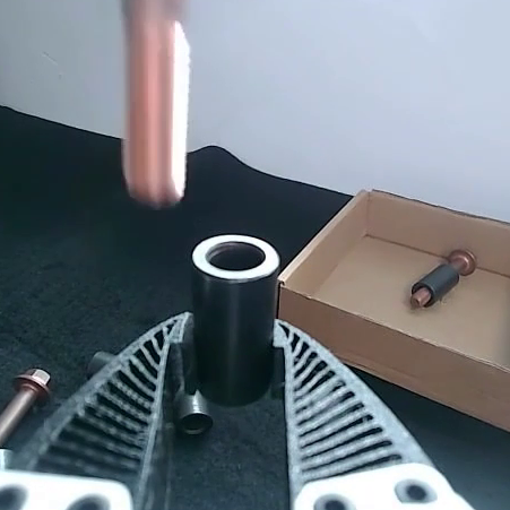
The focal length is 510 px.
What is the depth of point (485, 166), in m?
0.42
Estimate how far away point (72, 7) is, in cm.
56.0
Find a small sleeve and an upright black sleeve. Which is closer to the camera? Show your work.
Small sleeve: pixel (191, 414), depth ≈ 26.0 cm
Upright black sleeve: pixel (235, 319), depth ≈ 11.5 cm
Depths: 11.5 < 26.0
Closer to the camera: upright black sleeve
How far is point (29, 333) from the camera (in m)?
0.32
